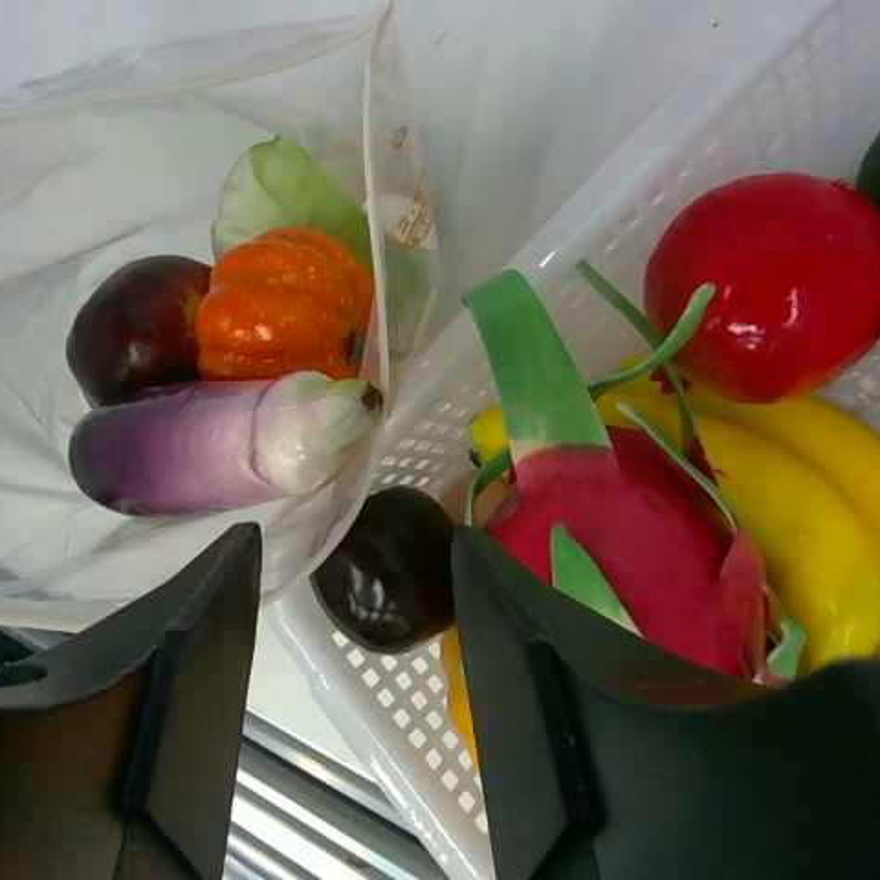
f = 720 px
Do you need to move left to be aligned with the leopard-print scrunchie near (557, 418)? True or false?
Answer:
Leopard-print scrunchie not found
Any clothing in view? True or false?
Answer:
False
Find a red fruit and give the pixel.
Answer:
(769, 275)
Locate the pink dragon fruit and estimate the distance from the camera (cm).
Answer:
(631, 550), 20cm
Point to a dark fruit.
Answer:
(395, 569)
